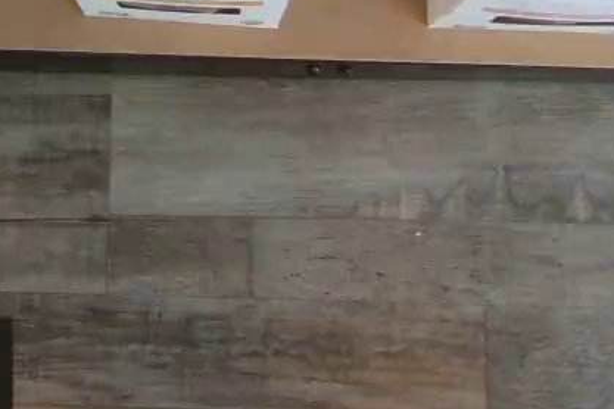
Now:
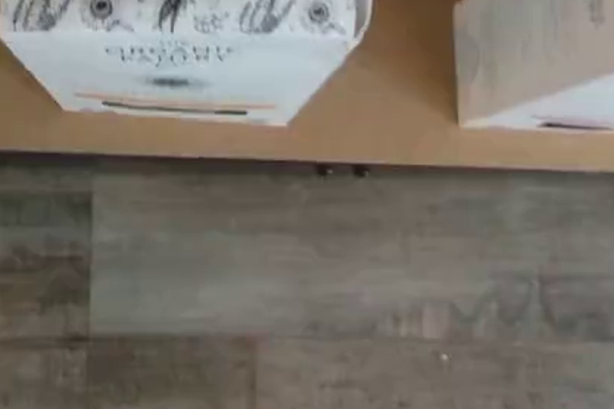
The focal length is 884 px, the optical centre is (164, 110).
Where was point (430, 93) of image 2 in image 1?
out of view
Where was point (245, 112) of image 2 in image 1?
[238, 11]
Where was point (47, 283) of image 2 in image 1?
[72, 172]
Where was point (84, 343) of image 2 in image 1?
[105, 223]
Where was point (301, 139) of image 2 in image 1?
[290, 41]
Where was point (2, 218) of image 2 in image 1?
[32, 116]
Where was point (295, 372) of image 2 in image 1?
[286, 248]
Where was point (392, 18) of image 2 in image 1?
out of view
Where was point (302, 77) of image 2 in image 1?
out of view
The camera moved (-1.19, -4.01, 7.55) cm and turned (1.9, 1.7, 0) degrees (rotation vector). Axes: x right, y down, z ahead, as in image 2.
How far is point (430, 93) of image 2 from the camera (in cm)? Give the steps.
In image 1: out of view, so can't triangulate
Depth by eye: about 46.9 cm
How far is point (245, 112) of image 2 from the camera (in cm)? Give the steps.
In image 1: (238, 11)
Lens distortion: small
Corrected for the turn = (238, 11) rotated by (-1.9, -1.7, 0) degrees = (211, 41)
Shift in y = 41 - 112 = -71 px
Pixels from centre = 41 - 110 = -69 px
Depth = (focal length * move down - pixels from centre * move ahead) / shift = (884 * (-4.01) - (-69) * 7.55) / (-71) = (-3544.84 - (-520.95)) / (-71) = -3023.89 / (-71) = 42.6 cm
